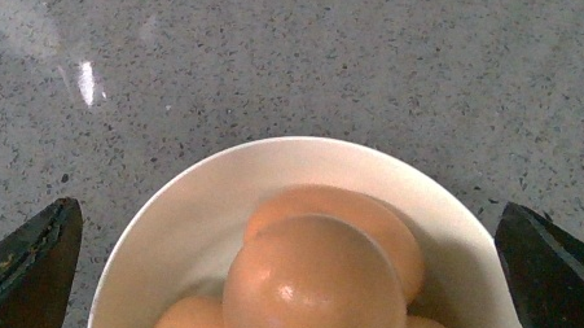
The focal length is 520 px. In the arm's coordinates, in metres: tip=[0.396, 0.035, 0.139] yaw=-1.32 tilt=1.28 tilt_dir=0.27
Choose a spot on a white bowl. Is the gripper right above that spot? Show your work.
White bowl: at (176, 250)
Going straight down, the gripper lands at: (278, 251)
Offset right in the image ~ -0.031 m
Offset up in the image ~ 0.024 m
Image right, in the arm's axes = (cos(yaw), sin(yaw)) = (cos(-1.32), sin(-1.32)) = (0.248, -0.969)
Image up, in the arm's axes = (-sin(yaw), cos(yaw)) = (0.969, 0.248)
Move = offset right * image right + offset up * image up = -0.031 * (0.248, -0.969) + 0.024 * (0.969, 0.248) = (0.016, 0.036) m
Target = tip + move = (0.396, 0.035) + (0.016, 0.036) = (0.412, 0.071) m
Distance to move = sqrt(0.016**2 + 0.036**2) = 0.039 m
Lined up (within 0.02 m)? 0.039 >= 0.02, so no
